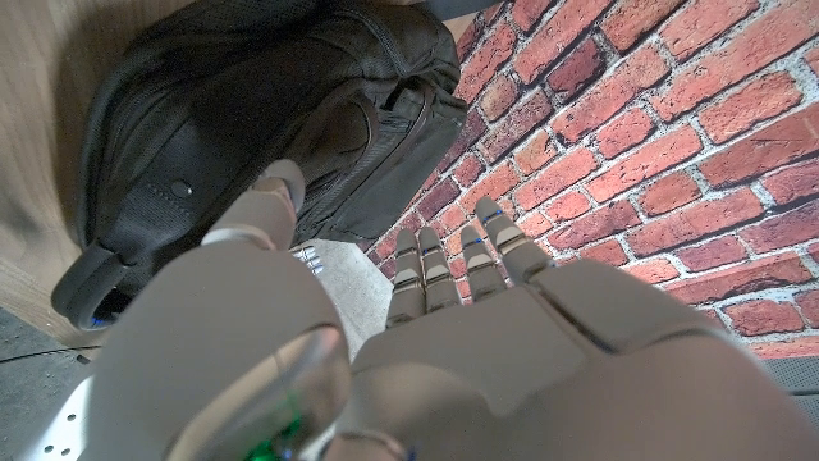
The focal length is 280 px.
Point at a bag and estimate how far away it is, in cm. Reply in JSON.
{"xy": [254, 82], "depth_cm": 19.7}
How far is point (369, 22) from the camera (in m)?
0.24
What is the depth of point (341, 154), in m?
0.21
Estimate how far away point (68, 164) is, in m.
0.23
